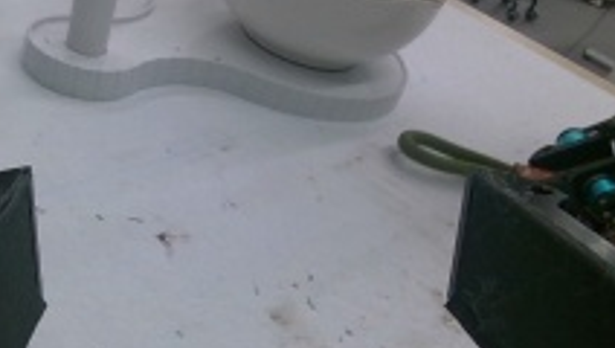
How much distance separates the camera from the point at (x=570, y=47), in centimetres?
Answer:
343.3
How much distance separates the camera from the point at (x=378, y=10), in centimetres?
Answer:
33.0
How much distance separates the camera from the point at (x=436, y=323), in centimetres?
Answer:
25.3
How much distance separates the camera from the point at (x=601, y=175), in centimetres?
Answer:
34.9
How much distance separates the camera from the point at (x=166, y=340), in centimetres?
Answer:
19.2
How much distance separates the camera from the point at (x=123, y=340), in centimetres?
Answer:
18.5
